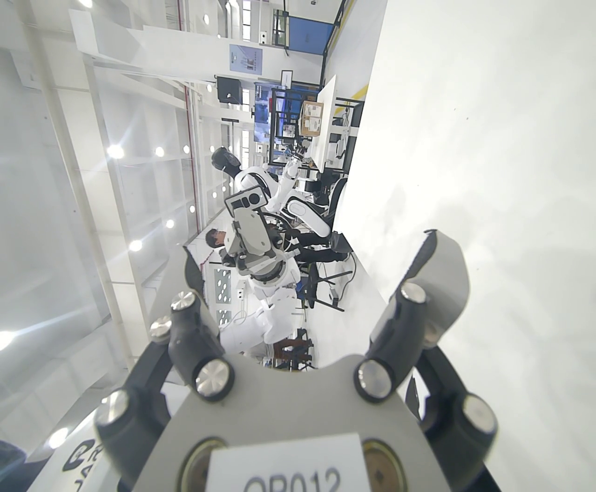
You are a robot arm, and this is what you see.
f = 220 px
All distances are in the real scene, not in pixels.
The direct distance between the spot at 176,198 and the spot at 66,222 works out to 2.26 m.
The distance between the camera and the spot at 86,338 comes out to 4.23 m.
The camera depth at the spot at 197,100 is 5.57 m.
